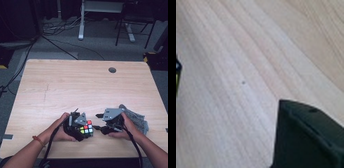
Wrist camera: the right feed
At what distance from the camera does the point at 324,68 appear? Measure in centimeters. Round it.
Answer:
21 cm.
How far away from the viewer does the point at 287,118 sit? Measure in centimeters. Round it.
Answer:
10 cm.
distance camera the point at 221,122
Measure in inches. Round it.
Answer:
7 in.
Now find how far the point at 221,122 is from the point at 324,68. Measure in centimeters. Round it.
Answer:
7 cm.
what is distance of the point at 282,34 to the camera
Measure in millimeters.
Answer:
216 mm.
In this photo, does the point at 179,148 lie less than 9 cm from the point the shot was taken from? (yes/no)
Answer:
No.
